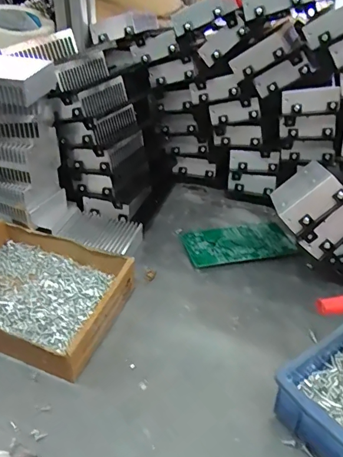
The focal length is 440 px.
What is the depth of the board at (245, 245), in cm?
52.2
